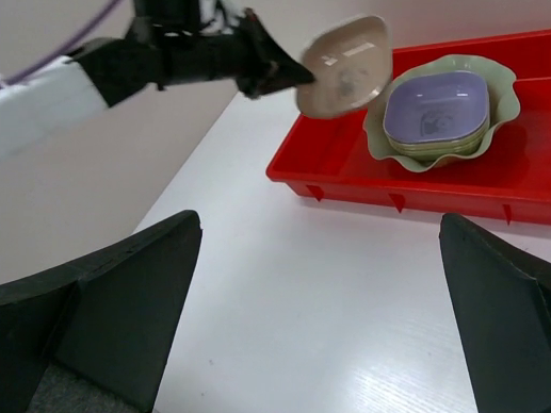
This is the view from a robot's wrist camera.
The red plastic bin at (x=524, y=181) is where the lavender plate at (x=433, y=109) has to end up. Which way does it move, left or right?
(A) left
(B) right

(B)

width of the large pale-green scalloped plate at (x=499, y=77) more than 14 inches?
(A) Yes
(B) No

(B)

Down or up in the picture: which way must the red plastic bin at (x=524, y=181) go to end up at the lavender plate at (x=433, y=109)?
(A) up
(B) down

(A)

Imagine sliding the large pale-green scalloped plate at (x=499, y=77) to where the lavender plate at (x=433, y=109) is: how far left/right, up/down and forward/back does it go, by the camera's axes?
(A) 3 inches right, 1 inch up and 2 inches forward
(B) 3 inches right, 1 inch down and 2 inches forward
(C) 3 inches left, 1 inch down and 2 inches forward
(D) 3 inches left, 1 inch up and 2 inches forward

(C)

